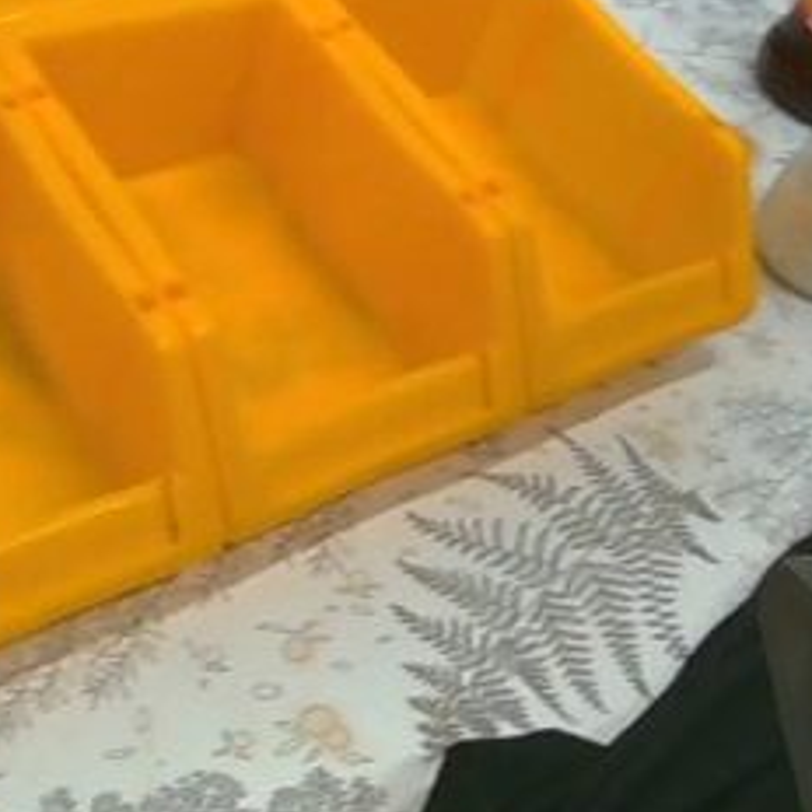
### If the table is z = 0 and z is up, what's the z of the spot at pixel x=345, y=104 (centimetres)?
6.8

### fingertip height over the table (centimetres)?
24.7

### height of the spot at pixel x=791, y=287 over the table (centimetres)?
0.0

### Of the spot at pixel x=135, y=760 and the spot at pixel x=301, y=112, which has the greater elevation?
spot at pixel x=301, y=112

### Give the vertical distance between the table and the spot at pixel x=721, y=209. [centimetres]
5.7

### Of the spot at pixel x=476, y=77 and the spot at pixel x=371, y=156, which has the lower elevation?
spot at pixel x=476, y=77

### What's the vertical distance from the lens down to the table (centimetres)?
37.2

